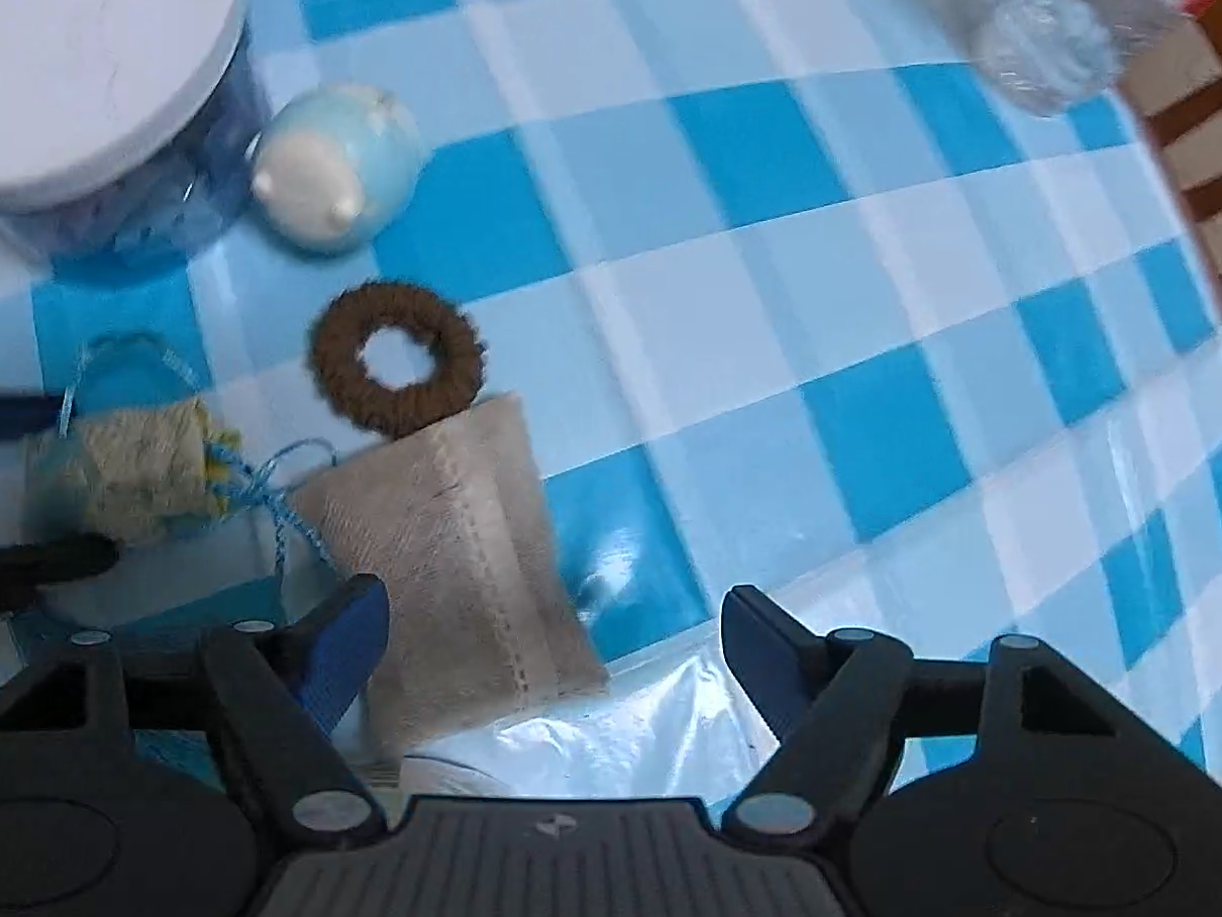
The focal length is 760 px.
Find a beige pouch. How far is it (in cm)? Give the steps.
Pixel: (443, 509)
Endpoints: (402, 440), (494, 718)
Apparent size = sqrt((494 - 402)^2 + (718 - 440)^2) = 293 px
Real size: about 7.3 cm
Distance from the camera = focal length * real size / apparent size = 760 * 7.3 / 293 = 18.9 cm
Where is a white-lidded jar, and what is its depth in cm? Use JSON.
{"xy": [85, 94], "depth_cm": 13.9}
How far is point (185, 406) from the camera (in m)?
0.169
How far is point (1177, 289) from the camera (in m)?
0.283
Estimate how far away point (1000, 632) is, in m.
0.225
